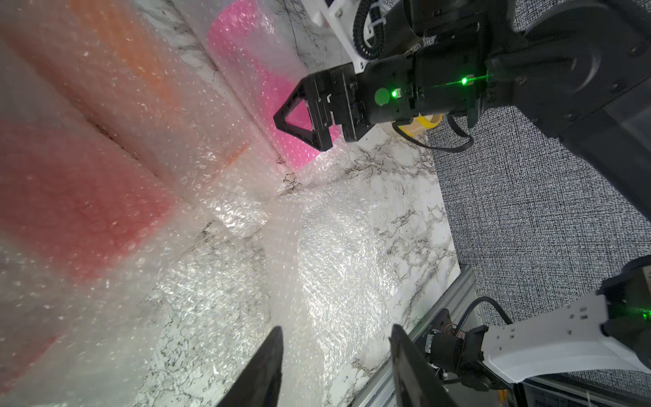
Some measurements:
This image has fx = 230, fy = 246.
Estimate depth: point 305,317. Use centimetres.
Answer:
31.7 cm
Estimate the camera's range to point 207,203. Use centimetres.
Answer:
19.7 cm
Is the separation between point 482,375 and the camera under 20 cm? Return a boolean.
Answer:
false
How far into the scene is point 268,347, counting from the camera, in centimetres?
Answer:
8.1 cm
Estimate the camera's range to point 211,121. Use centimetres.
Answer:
20.4 cm
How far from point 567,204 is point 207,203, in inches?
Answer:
27.6 in
